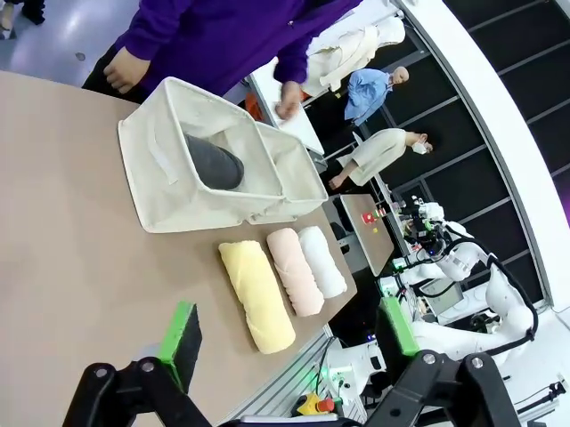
Give me the depth of pixel (x=458, y=88). [feet] Just the number.
Answer:
11.1
Which of pixel (x=279, y=20) and pixel (x=492, y=70) is the camera farther from?
Answer:
pixel (x=492, y=70)
How much distance separates the camera from pixel (x=426, y=192) in feet? Just the number.
Answer:
12.5
